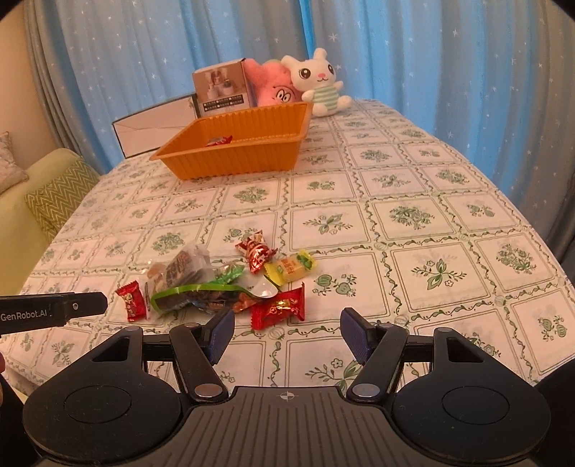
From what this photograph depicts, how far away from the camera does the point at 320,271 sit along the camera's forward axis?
0.251m

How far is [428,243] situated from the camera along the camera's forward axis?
252 mm

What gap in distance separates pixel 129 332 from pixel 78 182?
1.417 meters

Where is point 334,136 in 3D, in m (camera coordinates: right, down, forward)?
(0.095, -0.222, 0.495)

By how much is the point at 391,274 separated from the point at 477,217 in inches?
6.05

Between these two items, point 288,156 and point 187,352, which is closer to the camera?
point 187,352

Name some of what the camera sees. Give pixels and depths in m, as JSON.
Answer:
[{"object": "red packet", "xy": [279, 309], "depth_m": 0.209}, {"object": "yellow candy", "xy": [289, 268], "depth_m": 0.245}]

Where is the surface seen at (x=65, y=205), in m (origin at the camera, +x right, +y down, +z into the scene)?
(-1.062, -0.207, 0.951)

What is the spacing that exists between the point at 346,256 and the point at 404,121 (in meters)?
0.445

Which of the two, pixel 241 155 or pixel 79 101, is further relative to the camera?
pixel 79 101

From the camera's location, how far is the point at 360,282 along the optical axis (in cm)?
23.3

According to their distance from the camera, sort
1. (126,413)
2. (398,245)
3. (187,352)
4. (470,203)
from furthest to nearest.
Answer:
1. (470,203)
2. (398,245)
3. (187,352)
4. (126,413)

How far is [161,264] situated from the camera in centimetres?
29.7

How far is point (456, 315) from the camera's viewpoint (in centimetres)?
18.7

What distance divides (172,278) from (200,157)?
0.816ft

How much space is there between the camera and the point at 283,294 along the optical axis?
21.7 centimetres

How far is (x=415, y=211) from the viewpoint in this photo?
0.966 ft

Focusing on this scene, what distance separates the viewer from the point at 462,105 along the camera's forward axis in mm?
655
